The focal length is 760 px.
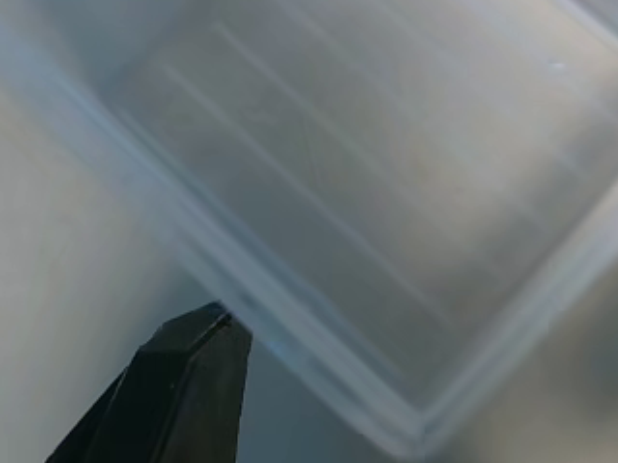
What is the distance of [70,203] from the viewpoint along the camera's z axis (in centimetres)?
16.0

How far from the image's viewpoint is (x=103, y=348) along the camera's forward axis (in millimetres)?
149

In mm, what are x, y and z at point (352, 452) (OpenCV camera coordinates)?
(8, 41, 138)

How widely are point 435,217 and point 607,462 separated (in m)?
0.06

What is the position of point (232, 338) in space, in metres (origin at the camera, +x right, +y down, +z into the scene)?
(-0.011, 0.016, 0.116)

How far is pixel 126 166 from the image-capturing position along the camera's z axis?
0.529ft

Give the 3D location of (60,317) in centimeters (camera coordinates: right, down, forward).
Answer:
(-4.7, 1.7, 15.3)

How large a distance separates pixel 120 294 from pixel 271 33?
0.06 meters

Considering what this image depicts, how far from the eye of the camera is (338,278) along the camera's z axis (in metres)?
0.15

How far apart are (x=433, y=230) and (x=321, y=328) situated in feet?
0.09

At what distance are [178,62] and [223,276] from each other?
1.90 inches

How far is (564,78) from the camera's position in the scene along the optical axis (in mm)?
153

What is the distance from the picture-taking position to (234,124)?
16.1cm

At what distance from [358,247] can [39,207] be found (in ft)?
0.21

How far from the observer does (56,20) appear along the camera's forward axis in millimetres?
174

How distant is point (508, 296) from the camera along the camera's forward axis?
140 mm

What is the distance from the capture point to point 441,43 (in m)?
0.16
